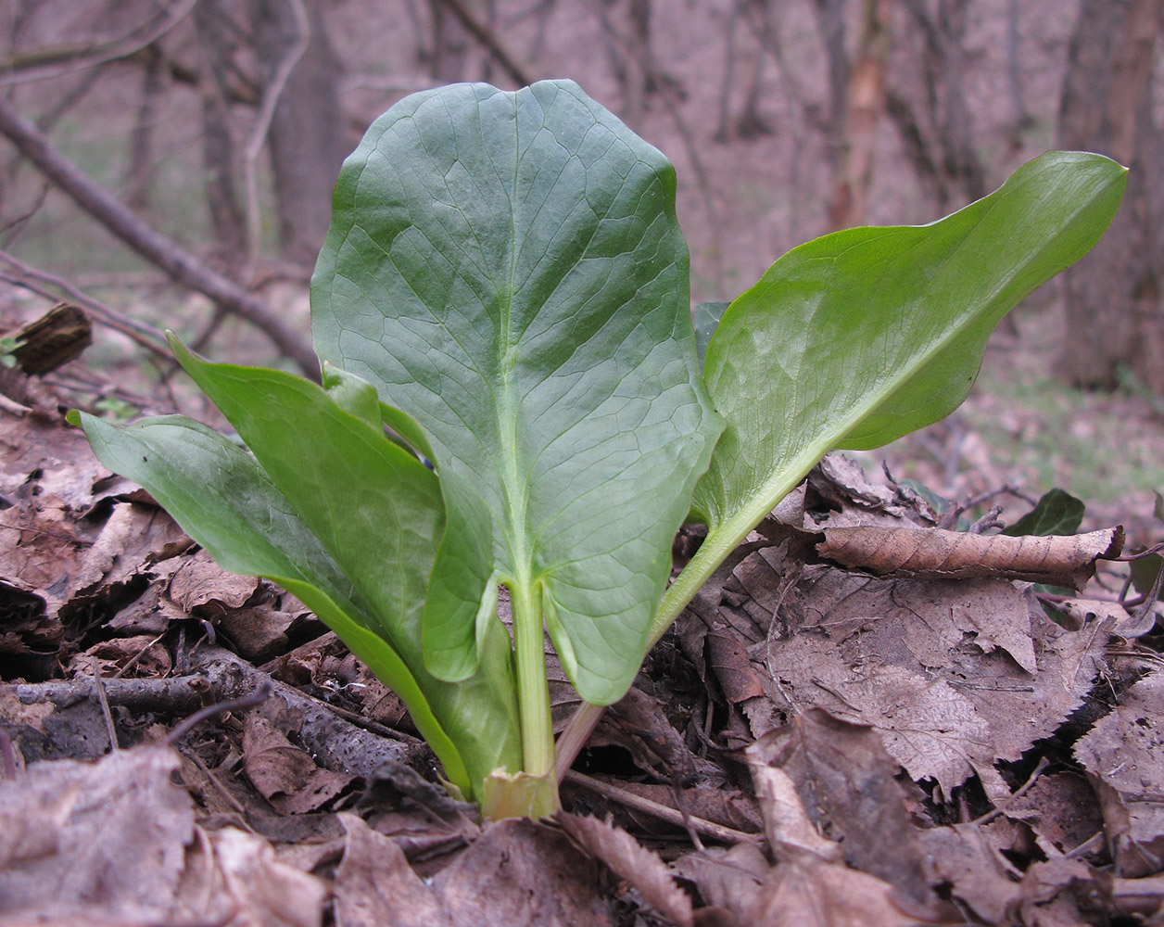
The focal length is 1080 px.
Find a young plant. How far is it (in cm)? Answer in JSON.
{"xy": [563, 402], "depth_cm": 20.8}
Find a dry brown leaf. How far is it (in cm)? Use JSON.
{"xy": [931, 668], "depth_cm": 21.9}
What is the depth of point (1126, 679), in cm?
22.2
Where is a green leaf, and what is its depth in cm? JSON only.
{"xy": [526, 361], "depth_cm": 21.1}
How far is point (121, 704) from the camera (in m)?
0.200
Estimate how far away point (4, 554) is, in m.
0.242
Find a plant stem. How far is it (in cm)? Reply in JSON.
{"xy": [689, 590], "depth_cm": 20.1}
